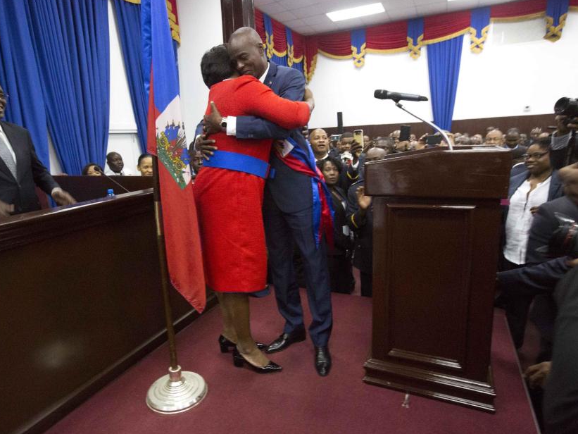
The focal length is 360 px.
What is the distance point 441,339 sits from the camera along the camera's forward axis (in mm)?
1277

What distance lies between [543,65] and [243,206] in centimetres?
873

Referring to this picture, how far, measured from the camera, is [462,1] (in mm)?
7252

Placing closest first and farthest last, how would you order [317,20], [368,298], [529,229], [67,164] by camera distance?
[529,229] < [368,298] < [67,164] < [317,20]

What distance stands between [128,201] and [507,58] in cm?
869

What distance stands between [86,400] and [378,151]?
227cm

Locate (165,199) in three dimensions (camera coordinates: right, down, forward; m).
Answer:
(-0.48, -0.07, 1.37)

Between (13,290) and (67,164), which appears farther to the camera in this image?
(67,164)

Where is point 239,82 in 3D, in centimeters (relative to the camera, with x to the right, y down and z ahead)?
(-18, -48, 128)

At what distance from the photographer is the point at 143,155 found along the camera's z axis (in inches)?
133

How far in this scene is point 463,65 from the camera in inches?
317

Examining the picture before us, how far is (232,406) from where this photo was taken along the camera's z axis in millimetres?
1325

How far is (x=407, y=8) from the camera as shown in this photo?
738 cm

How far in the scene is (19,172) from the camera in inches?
77.1

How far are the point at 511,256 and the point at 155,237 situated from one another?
1.94 meters

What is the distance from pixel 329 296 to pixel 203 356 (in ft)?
2.13

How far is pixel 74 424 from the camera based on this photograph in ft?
4.12

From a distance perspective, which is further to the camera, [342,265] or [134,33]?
[134,33]

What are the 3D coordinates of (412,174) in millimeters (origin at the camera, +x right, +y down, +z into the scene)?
(397, -138, 1198)

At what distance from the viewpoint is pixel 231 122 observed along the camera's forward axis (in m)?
1.26

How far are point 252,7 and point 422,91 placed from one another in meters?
6.38

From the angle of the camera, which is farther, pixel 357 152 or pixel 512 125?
pixel 512 125

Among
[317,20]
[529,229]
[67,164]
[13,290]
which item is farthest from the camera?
[317,20]
